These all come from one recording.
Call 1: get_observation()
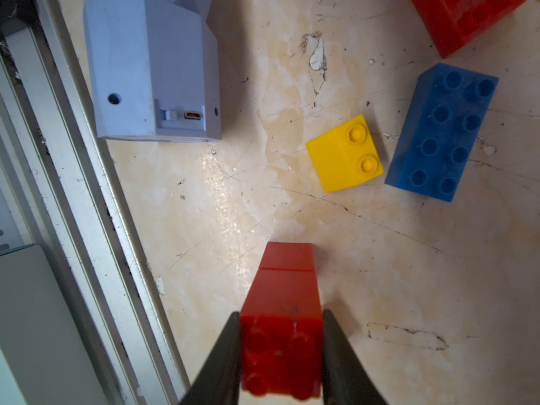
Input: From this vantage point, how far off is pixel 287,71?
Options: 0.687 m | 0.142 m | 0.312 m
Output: 0.142 m
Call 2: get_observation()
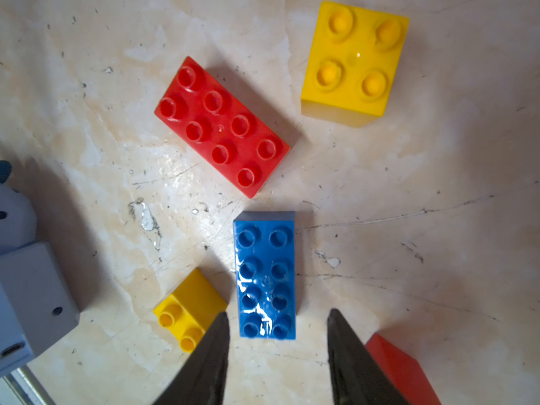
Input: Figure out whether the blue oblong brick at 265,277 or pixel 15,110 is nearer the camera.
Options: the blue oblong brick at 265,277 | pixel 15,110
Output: the blue oblong brick at 265,277
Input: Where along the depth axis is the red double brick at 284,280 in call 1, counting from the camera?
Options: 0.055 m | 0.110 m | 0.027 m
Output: 0.110 m
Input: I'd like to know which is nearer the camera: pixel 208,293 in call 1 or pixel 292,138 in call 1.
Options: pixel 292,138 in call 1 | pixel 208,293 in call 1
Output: pixel 292,138 in call 1
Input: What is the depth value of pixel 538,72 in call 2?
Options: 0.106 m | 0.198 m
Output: 0.106 m
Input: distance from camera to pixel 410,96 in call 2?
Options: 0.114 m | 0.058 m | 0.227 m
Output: 0.114 m
